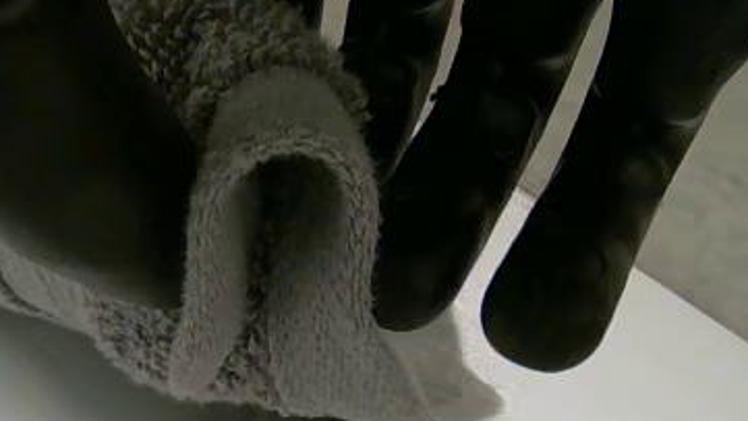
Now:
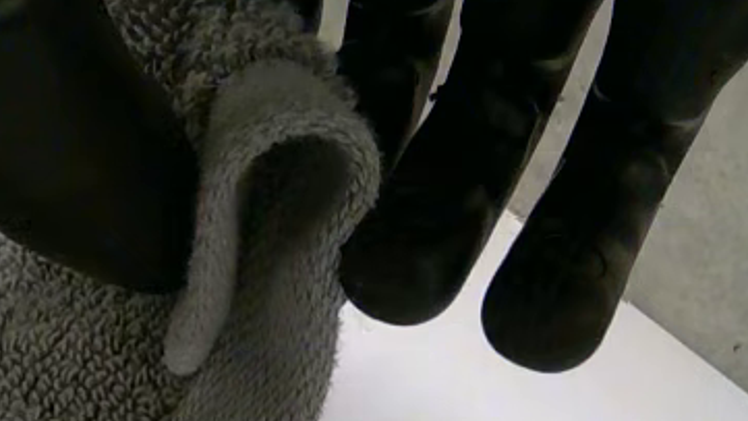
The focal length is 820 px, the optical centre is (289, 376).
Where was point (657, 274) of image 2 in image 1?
[728, 286]
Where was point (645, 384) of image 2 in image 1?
[717, 389]
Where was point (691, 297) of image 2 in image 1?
out of view
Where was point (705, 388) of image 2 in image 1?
out of view
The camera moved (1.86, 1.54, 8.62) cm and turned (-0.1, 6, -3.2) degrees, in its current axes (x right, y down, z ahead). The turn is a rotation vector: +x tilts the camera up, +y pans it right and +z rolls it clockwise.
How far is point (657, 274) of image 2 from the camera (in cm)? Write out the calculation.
Match in image 1: (728, 286)
Lens distortion: small
Without the rotation = (728, 286) rotated by (0.1, -6, 3.2) degrees = (627, 310)
Shift in y = 310 - 274 = 36 px
Pixels from centre = 310 - 376 = -66 px
Depth = (focal length * move down - pixels from centre * move ahead) / shift = (820 * 1.54 - (-66) * 8.62) / 36 = (1262.8 - (-568.92)) / 36 = 1831.72 / 36 = 50.9 cm
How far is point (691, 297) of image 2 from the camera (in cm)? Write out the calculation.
Match in image 1: out of view, so can't triangulate
Estimated depth ~ 50.7 cm
